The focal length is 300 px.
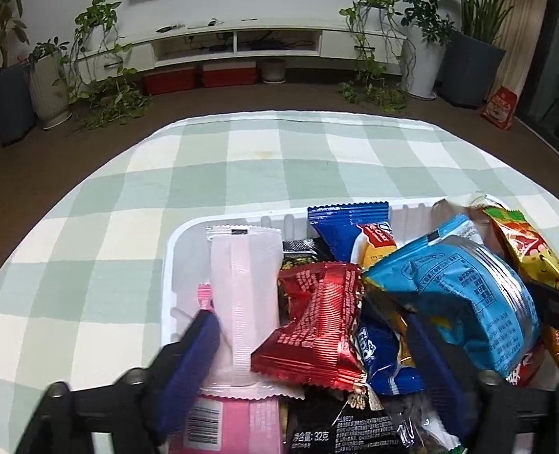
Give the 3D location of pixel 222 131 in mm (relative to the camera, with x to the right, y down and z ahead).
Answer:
(-68, -111, 338)

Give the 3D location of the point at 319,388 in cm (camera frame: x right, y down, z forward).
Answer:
(1.6, 7.0, 11.7)

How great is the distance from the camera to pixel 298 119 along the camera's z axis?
361 mm

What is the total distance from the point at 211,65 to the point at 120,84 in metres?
0.611

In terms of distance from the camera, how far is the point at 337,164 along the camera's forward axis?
31.2 cm

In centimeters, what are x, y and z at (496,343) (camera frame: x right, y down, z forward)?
(9.5, 5.2, 10.1)

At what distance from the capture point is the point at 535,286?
116 millimetres

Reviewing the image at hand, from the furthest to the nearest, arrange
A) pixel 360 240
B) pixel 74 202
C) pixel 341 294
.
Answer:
pixel 74 202, pixel 360 240, pixel 341 294

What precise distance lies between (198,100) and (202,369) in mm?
1862

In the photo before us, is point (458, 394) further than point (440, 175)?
No

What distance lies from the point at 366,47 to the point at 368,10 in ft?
0.836

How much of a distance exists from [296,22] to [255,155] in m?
1.749

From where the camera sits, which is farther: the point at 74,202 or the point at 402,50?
the point at 402,50

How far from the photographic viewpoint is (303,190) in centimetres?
27.9

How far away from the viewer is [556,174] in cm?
132.5

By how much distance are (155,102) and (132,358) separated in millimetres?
1927

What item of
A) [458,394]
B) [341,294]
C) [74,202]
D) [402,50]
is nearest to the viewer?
[458,394]

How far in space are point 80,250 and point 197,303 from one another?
13.2 cm

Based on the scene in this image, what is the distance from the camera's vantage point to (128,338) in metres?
0.173

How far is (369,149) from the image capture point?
1.111 feet

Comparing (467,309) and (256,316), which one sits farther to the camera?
(256,316)

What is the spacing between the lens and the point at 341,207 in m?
0.214

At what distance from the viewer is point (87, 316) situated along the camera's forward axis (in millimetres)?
181
